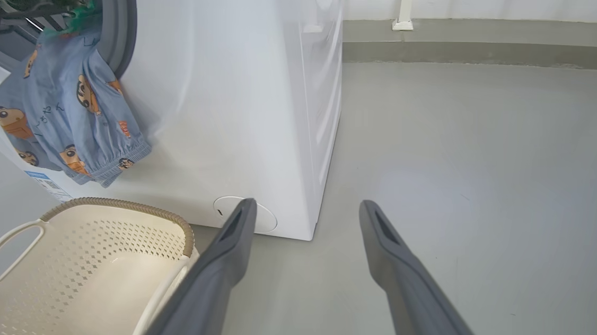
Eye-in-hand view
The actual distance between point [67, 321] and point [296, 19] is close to 55 cm.
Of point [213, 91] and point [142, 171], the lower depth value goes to point [213, 91].
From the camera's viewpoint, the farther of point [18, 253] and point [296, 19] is point [18, 253].
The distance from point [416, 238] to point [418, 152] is 21 cm.
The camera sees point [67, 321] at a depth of 39 cm.
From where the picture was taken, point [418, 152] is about 57 cm away.
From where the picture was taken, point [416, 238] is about 43 cm away.
